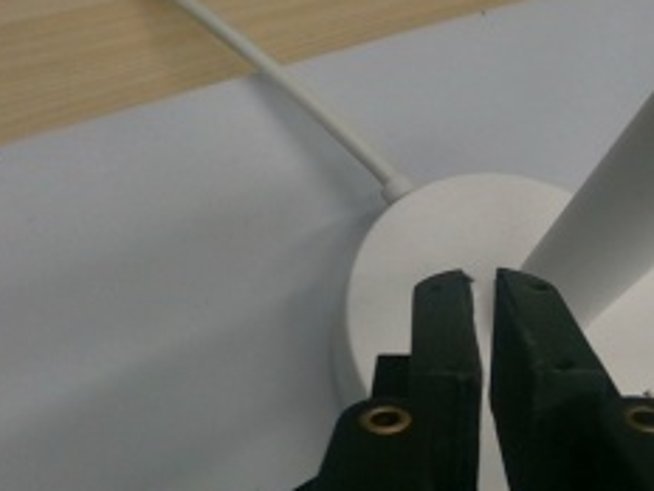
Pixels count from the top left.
> How far into the scene is point column 356, row 215, counting from the camera in mm?
207 millimeters.
> Where along the depth axis is point column 556, row 373, counting from the camera in mm?
72 millimeters.
> Distance of point column 579, row 57 from the lens in mm?
262 millimeters.
> I need the actual distance from point column 345, row 325 to point column 63, row 229, not the on-screen one. Answer in mm.
94 millimeters.
> Point column 15, row 455 is how far from the camera in mm?
162 millimeters.
> Check which of point column 345, row 325 and point column 63, row 229 is farther from the camera.
Point column 63, row 229.
> Work out how far point column 429, row 246 is from the camera's viewpoint. Answer in mm.
166 millimeters.
> From point column 356, row 215, how far is point column 15, row 455 in mm?
116 millimeters.
